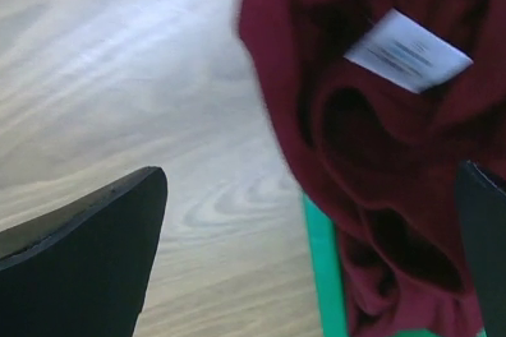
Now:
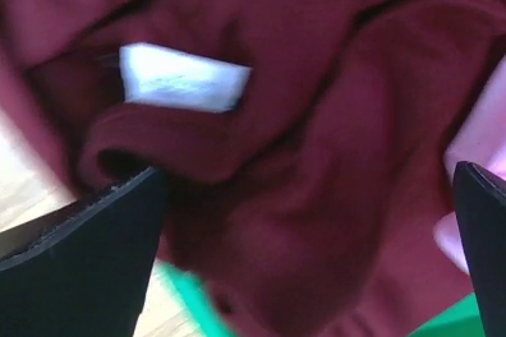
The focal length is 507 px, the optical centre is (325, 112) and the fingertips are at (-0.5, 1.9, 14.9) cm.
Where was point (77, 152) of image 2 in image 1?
[310, 88]
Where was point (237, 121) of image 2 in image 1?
[441, 99]
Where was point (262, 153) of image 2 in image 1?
[452, 130]
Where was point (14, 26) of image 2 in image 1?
out of view
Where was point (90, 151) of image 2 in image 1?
[322, 89]
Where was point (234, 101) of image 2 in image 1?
[443, 82]
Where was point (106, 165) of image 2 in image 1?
[331, 104]
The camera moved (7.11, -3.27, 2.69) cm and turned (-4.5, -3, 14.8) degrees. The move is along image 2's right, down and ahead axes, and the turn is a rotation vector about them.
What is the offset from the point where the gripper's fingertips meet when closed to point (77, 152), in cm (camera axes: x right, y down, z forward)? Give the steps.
Same point in image 1: (310, 88)
Lens distortion: small
Without the rotation = (310, 88) rotated by (4.5, 3, -14.8) degrees = (325, 50)
Shift in x = 325 - 77 = 248 px
Pixels from centre = 325 - 325 = 0 px
Depth = (focal length · move right - pixels from centre · move ahead) / shift = (507 · 7.11 - 0 · 2.69) / 248 = (3604.77 - 0) / 248 = 3604.77 / 248 = 14.5 cm
Right of the camera = (x - centre x) · depth / focal length = (77 - 325) · 14.5 / 507 = -7.1 cm
Down from the camera = (y - centre y) · depth / focal length = (152 - 112) · 14.5 / 507 = 1.1 cm
From the fingertips = (right, down, depth) - fingertips = (-7.1, 1.1, 14.5) - (-0.5, 1.9, 14.9) = (-6.6, -0.8, -0.4) cm
Between the fingers? no
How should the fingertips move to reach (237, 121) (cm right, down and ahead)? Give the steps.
Same point in image 1: (441, 99)
Lens distortion: small
Without the rotation = (441, 99) rotated by (4.5, 3, -14.8) degrees = (457, 26)
Shift in x = 457 - 237 = 220 px
Pixels from centre = 457 - 325 = 132 px
Depth = (focal length · move right - pixels from centre · move ahead) / shift = (507 · 7.11 - 132 · 2.69) / 220 = (3604.77 - 355.08) / 220 = 3249.69 / 220 = 14.8 cm
Right of the camera = (x - centre x) · depth / focal length = (237 - 325) · 14.8 / 507 = -2.6 cm
Down from the camera = (y - centre y) · depth / focal length = (121 - 112) · 14.8 / 507 = 0.3 cm
From the fingertips = (right, down, depth) - fingertips = (-2.6, 0.3, 14.8) - (-0.5, 1.9, 14.9) = (-2.1, -1.6, -0.1) cm
Between the fingers? maybe
